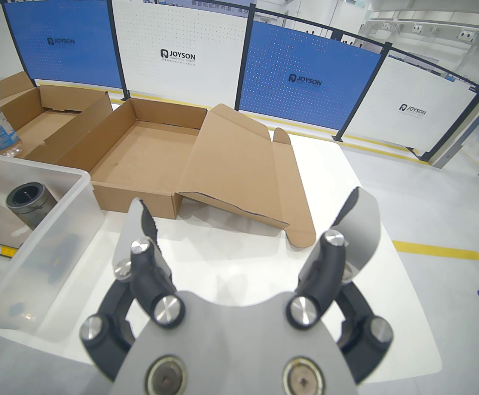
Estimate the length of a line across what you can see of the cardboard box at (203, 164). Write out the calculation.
Real size ≈ 47.7 cm
Opposite edges: (80, 140), (301, 183)
Apparent size = √((301 − 80)² + (183 − 140)²) = 225 px
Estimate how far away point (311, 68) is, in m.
1.939
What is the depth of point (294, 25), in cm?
177.3
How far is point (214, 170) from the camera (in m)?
0.338
